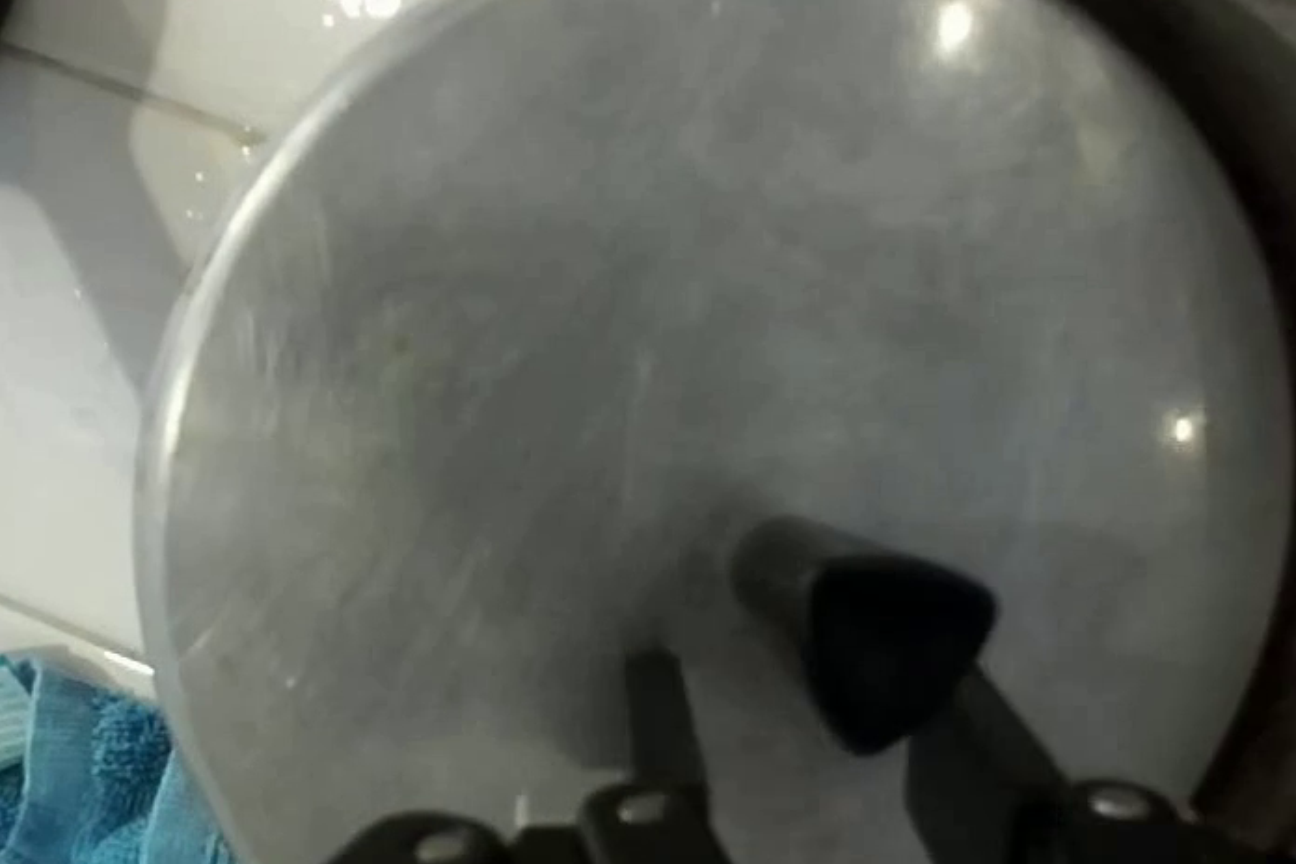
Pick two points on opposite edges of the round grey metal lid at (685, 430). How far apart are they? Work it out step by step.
True span ≈ 14.1 cm
Edges: (181, 308), (1277, 574)
Apparent span = sqrt((1277 - 181)^2 + (574 - 308)^2) = 1128 px
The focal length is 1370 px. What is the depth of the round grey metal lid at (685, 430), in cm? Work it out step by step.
Depth = focal length * true span / apparent span = 1370 * 14.1 / 1128 = 17.1 cm
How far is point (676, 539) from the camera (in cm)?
16.8
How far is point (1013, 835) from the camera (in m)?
0.134
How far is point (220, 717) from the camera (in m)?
0.166
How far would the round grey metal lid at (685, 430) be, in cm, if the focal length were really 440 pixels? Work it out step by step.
Depth = focal length * true span / apparent span = 440 * 14.1 / 1128 = 5.5 cm
